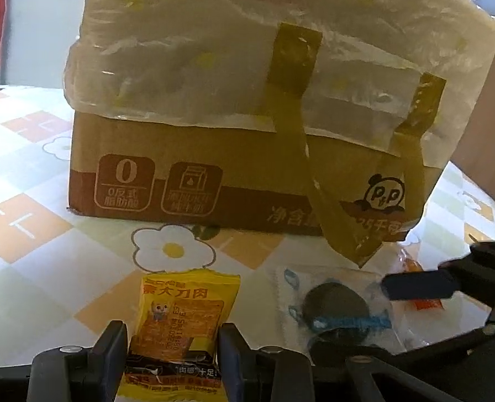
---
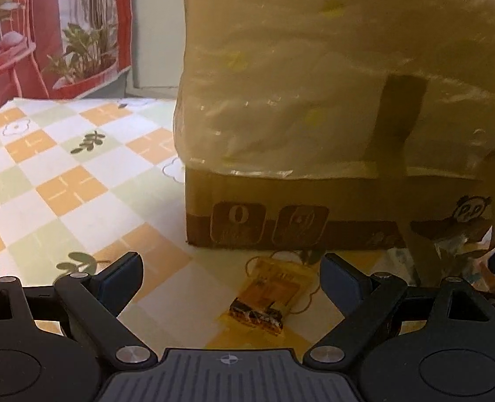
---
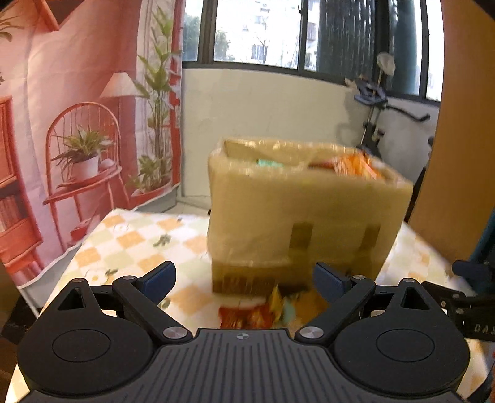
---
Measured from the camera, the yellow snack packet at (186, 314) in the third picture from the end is 14.8 centimeters away.
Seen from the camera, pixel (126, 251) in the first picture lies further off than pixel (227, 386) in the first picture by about 14.5 centimeters.
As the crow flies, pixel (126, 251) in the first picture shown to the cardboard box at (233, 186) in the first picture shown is 8.4 centimeters.
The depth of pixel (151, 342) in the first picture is 14.3 centimeters.
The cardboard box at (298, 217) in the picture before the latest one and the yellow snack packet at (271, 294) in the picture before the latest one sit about 5.7 centimeters from each other.
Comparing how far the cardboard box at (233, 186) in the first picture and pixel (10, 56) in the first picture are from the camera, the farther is pixel (10, 56) in the first picture.
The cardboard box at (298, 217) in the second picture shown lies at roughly 22.6 centimeters from the camera.
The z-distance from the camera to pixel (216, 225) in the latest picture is 29.4 centimeters.
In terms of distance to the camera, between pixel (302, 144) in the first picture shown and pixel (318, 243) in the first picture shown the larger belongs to pixel (318, 243) in the first picture shown.
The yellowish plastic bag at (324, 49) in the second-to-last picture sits 14.4 centimeters from the camera.
